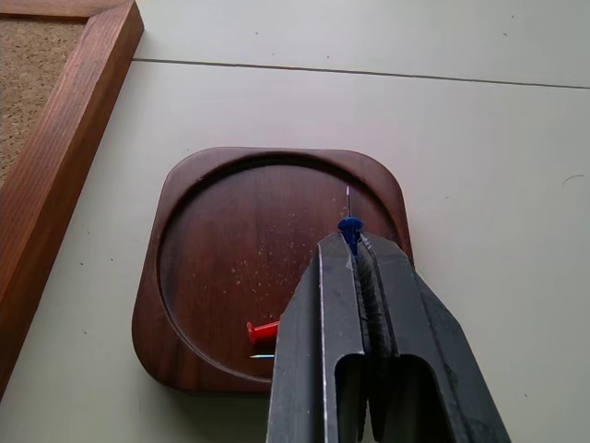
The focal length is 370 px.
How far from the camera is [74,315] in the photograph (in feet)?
0.412

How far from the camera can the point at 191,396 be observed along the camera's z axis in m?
0.111

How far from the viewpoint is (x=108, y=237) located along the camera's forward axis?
142 millimetres

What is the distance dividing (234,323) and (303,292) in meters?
0.052

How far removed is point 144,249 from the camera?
14.0 cm

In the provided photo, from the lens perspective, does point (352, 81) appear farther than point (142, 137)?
Yes

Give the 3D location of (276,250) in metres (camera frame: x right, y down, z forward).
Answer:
(-0.005, 0.010, 0.129)

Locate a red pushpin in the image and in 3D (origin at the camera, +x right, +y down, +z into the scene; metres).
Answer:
[265, 331], at (-0.008, 0.034, 0.110)

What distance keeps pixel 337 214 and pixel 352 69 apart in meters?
0.108

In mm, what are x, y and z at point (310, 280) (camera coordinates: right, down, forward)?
(4, 12, 73)

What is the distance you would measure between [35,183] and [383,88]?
0.171 meters

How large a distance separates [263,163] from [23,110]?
0.358 ft

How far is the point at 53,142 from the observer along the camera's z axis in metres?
0.144

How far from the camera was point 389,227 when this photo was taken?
13.5cm

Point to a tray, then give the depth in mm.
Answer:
(220, 240), 130 mm

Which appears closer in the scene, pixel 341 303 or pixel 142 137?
pixel 341 303

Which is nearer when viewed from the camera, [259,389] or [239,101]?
[259,389]

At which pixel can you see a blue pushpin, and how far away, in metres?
[349, 223], 0.099 metres

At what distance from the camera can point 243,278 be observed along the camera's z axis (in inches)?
4.84

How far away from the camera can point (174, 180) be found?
0.138 metres
